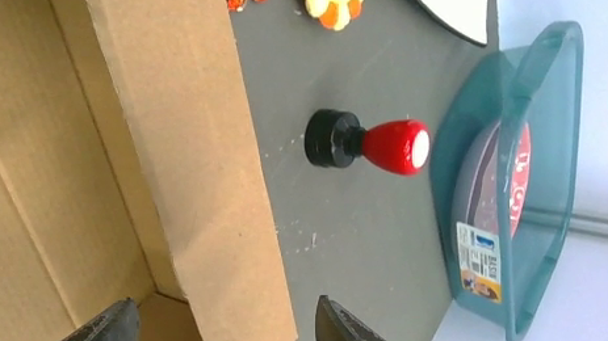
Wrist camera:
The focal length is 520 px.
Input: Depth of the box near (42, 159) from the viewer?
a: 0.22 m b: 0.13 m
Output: a
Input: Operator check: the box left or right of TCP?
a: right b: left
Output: b
